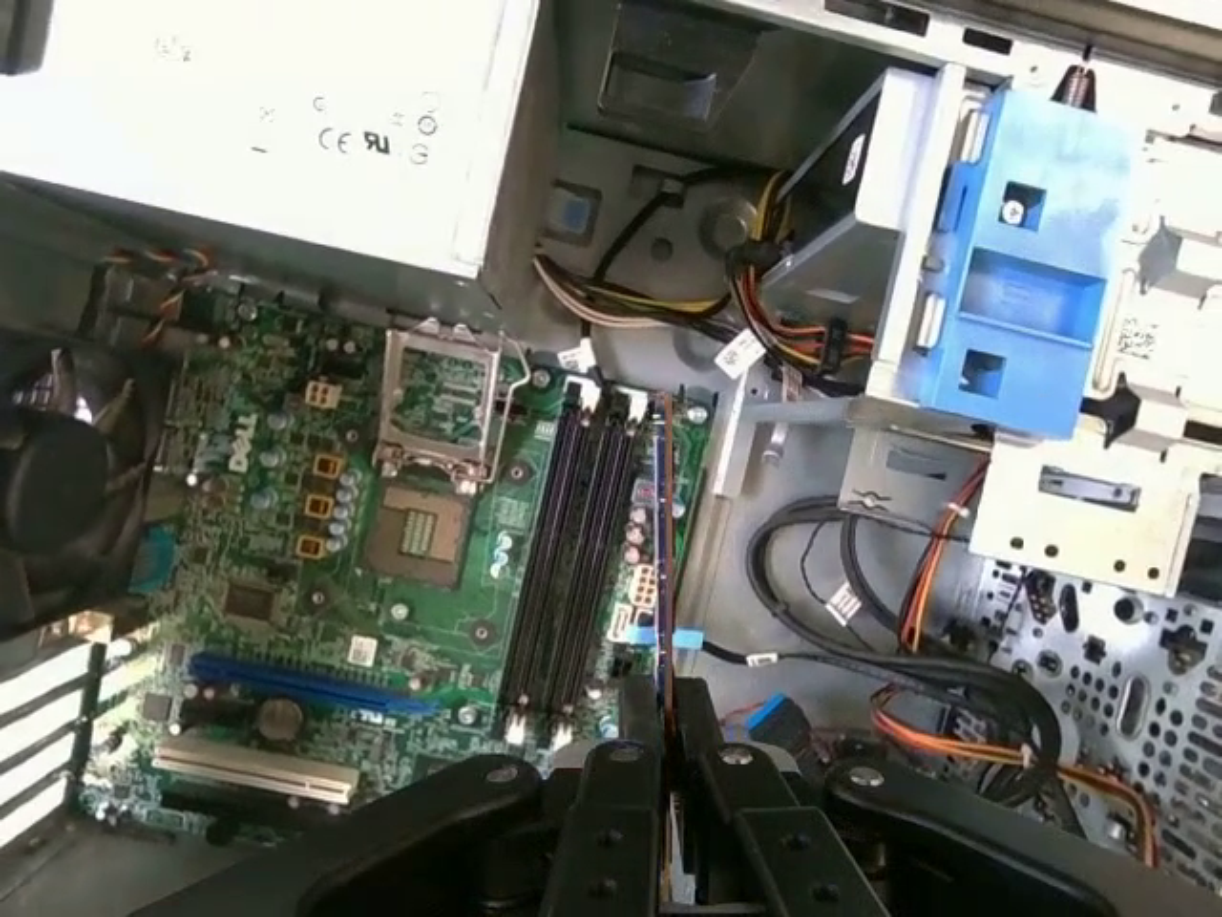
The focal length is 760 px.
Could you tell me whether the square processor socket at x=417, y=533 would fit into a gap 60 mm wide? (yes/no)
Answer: yes
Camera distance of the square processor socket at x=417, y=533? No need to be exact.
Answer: around 0.34 m
